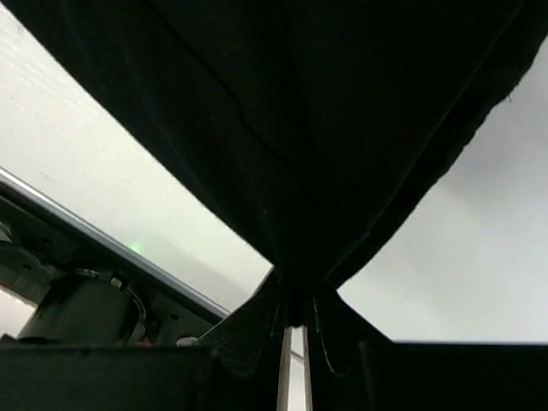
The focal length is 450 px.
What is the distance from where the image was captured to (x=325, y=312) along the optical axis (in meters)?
0.096

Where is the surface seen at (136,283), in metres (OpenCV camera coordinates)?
(-0.091, 0.052, 0.302)

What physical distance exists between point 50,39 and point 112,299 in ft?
0.522

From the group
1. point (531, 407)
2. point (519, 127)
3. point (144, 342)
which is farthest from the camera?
point (144, 342)

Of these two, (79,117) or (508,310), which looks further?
(508,310)

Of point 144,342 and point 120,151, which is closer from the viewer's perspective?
point 120,151

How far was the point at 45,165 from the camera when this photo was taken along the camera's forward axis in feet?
0.846

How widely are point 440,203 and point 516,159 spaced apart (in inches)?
1.67

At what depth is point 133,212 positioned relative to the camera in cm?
27.2

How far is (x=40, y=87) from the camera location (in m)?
0.224

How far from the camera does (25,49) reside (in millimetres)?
210

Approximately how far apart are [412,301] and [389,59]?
0.169 meters

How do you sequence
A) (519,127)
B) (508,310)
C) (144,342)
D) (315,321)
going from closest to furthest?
(315,321), (519,127), (508,310), (144,342)

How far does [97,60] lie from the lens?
20.0 centimetres

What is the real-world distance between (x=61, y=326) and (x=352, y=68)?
0.217 metres

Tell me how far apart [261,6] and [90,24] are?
0.244 feet

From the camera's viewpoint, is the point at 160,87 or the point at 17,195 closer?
the point at 160,87

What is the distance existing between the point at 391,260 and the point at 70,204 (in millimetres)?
197

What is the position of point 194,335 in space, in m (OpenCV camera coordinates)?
(-0.058, 0.095, 0.330)

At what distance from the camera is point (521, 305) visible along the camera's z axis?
0.887ft

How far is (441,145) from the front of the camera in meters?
0.192

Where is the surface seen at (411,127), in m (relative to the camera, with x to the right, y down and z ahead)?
(0.057, -0.032, 0.182)

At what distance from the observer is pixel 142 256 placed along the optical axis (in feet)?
0.976
